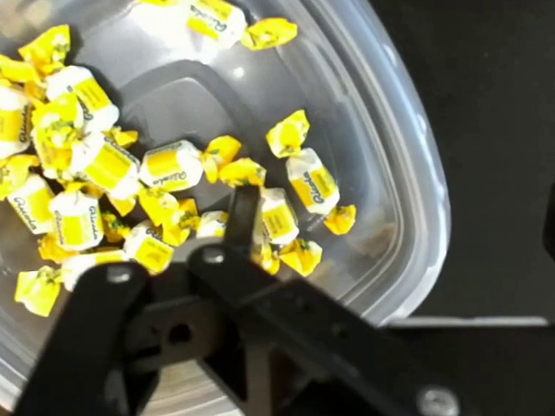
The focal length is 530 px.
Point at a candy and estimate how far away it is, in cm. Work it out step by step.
Location: (5, 103)
Endpoints: (2, 158), (6, 87)
Apparent size = √((6 − 2)² + (158 − 87)²) = 71 px
True size ≈ 2.8 cm
Distance = focal length × true size ÷ apparent size = 530 × 2.8 ÷ 71 = 20.9 cm
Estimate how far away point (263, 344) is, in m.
0.094
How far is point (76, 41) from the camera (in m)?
0.211
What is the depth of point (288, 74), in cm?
22.0
